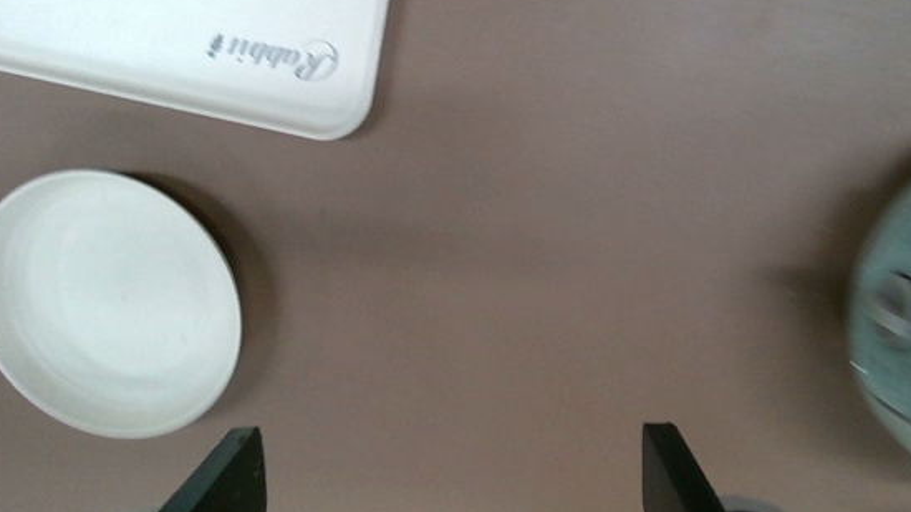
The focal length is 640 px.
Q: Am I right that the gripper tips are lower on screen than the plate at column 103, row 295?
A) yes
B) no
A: A
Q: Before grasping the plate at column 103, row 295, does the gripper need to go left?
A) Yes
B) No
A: A
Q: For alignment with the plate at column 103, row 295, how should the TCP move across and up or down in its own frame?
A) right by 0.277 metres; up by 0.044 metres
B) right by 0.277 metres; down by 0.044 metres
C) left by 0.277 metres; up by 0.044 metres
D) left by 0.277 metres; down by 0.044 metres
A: D
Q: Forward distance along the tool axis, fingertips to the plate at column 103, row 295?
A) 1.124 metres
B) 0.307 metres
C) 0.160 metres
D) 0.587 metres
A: B
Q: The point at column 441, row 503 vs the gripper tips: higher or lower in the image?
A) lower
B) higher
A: A
